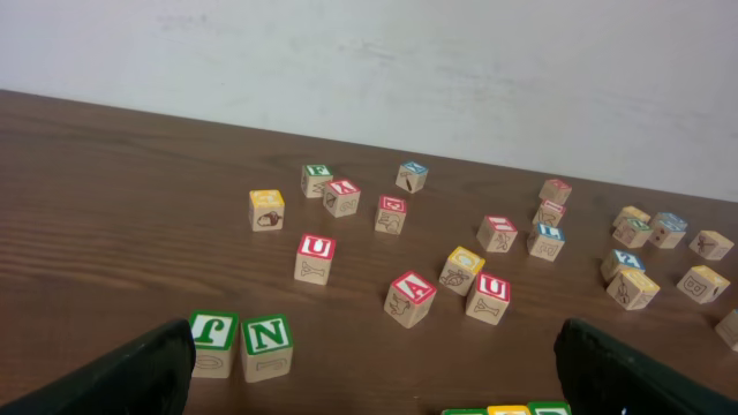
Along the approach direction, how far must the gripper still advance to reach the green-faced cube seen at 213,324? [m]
0.114m

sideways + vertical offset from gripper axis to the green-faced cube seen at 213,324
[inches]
4.0in left, then 4.1in down

